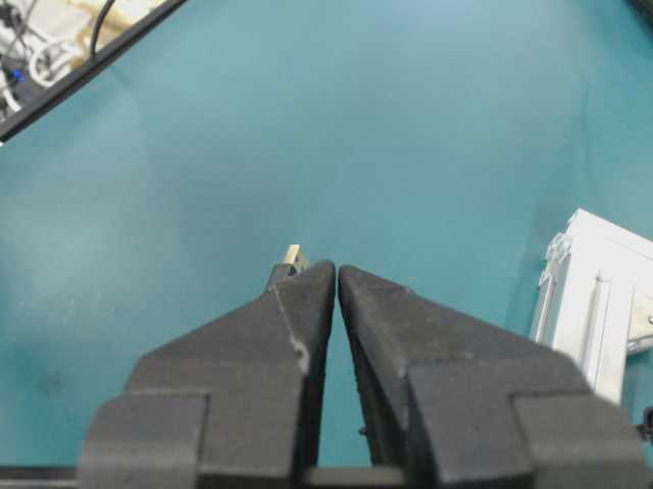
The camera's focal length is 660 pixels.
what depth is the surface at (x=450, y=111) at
~379 mm
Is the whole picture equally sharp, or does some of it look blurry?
The nearest parts at the bottom look blurry
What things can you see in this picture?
I can see a teal surface, two dark gripper fingers, a small dark piece with a brass-coloured end, a white and silver object, and some cables.
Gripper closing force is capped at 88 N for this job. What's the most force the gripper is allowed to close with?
88 N
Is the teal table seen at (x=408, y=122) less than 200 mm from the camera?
no
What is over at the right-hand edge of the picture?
It's a white, boxy object with silvery metal parts, partly cut off by the edge of the picture.
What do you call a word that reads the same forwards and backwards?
It's called a palindrome, like "level".
